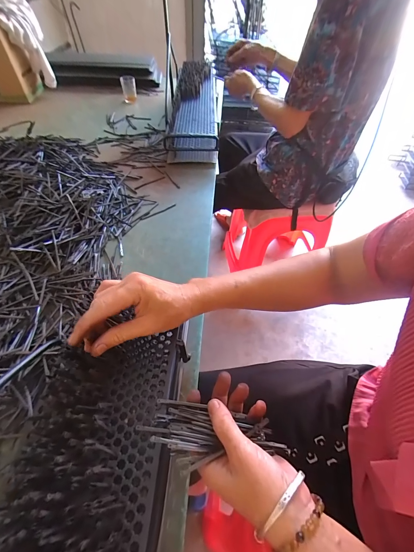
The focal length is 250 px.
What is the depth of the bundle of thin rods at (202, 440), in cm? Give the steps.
Edge pixels: (151, 422), (290, 455)
Real size ~ 14.1 cm
Apparent size = sqrt((290 - 151)**2 + (455 - 422)**2) = 143 px
Depth = focal length * real size / apparent size = 250 * 14.1 / 143 = 24.7 cm
